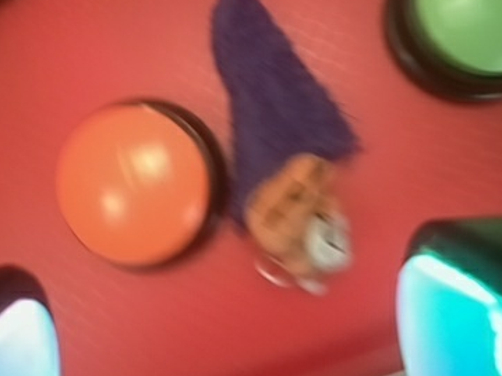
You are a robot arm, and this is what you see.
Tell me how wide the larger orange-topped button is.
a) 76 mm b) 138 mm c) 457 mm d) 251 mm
a
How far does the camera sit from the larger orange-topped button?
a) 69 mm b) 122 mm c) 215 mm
c
